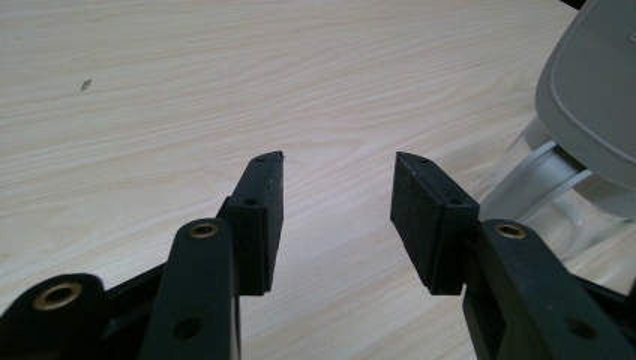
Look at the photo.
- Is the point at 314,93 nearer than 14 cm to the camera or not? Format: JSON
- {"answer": false}
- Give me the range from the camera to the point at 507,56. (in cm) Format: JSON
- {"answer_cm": 39.8}
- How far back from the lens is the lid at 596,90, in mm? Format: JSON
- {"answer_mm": 132}
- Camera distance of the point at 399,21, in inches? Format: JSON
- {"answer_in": 16.4}
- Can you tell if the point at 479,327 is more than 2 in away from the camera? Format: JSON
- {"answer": true}
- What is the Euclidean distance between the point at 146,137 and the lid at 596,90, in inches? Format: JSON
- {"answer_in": 10.5}
